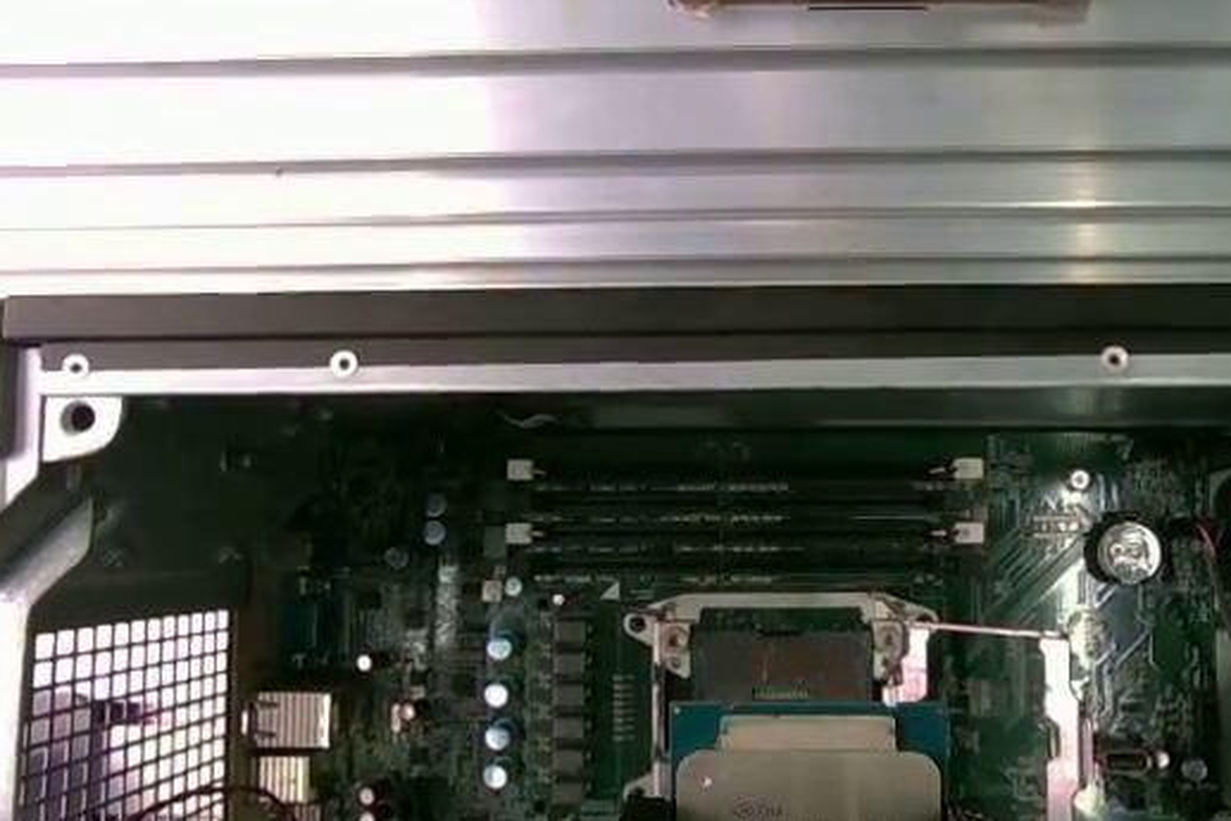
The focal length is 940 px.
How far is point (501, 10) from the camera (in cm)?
35.4
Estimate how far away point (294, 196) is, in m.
0.35
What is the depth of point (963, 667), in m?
0.31
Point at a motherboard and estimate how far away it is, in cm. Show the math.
Pixel: (501, 577)
Edges: (281, 670), (1214, 686)
Size in the image = √((1214 − 281)² + (686 − 670)²) = 933 px
True size ≈ 30.5 cm
Depth = focal length × true size ÷ size in the image = 940 × 30.5 ÷ 933 = 30.7 cm
